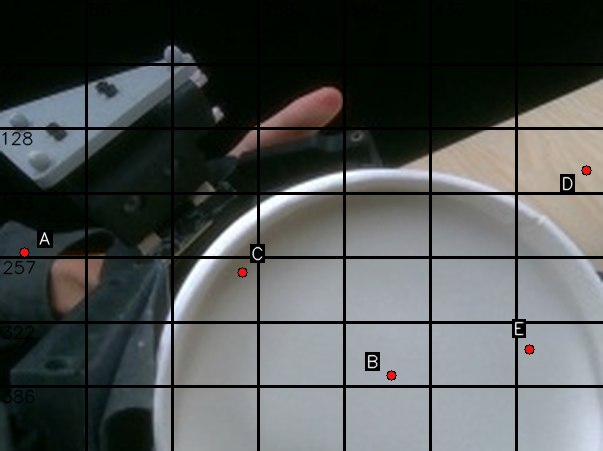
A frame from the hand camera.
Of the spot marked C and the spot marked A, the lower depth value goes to the spot marked C.
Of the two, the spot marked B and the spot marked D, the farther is the spot marked D.
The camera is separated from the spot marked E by 80 millimeters.
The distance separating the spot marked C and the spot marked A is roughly 302 millimeters.
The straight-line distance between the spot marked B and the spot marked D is 360 millimeters.
